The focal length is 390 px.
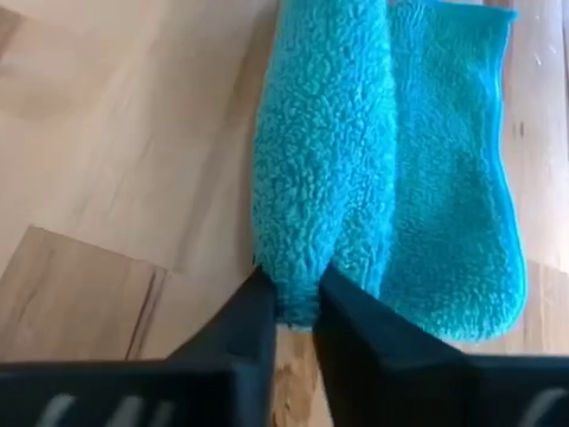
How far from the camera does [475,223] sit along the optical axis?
116mm

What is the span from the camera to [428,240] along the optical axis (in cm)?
11.3

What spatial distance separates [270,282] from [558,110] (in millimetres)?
131

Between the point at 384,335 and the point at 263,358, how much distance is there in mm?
21

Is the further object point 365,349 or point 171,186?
point 171,186

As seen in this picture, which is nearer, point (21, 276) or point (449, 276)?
point (21, 276)

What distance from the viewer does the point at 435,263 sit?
0.364 ft

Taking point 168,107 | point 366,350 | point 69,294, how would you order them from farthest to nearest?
1. point 168,107
2. point 69,294
3. point 366,350

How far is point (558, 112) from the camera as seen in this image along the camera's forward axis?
148 mm

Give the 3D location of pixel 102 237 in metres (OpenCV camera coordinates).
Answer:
(-0.045, 0.006, 0.092)

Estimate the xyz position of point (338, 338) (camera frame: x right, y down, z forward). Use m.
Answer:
(0.011, 0.025, 0.078)

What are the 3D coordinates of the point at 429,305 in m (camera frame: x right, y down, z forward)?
(0.039, 0.025, 0.107)

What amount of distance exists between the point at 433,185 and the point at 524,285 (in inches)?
1.46

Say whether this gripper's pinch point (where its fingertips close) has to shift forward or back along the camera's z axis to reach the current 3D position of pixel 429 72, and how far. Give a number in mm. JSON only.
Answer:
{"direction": "forward", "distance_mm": 22}

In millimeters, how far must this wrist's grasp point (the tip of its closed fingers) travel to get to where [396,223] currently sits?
33

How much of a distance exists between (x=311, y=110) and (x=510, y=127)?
79 mm

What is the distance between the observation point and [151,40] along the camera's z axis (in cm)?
11.1

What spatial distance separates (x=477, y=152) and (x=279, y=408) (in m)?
0.096

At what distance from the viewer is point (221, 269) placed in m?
0.097

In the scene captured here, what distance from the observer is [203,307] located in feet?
0.307

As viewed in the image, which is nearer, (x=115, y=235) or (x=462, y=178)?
(x=115, y=235)

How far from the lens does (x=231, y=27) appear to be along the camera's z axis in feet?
0.394

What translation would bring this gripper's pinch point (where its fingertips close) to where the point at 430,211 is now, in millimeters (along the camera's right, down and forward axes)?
(40, -19, 7)

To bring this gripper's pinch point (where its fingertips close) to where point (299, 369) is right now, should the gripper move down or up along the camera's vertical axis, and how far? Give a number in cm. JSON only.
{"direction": "down", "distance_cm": 1.9}

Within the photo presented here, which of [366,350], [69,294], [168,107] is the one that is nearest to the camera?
[366,350]

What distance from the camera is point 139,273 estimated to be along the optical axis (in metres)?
0.092

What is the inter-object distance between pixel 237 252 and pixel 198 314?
0.018 meters
